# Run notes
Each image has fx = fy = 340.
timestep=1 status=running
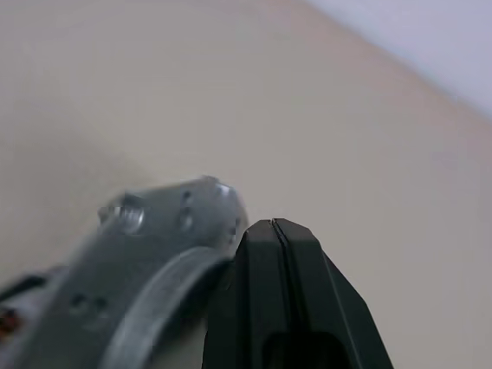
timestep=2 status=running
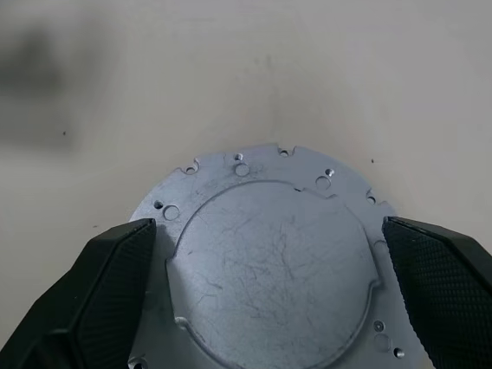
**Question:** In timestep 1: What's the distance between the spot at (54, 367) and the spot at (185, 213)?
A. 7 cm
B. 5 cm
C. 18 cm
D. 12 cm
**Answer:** B

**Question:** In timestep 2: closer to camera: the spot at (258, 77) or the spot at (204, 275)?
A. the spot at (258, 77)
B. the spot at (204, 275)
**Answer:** B

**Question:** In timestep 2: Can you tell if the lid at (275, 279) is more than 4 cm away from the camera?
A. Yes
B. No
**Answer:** A

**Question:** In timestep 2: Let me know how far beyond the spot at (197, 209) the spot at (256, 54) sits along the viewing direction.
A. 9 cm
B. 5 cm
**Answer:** A

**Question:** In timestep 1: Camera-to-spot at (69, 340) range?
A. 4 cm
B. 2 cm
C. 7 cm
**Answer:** C

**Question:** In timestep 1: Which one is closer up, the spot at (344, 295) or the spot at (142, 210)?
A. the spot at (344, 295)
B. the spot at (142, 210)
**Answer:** A

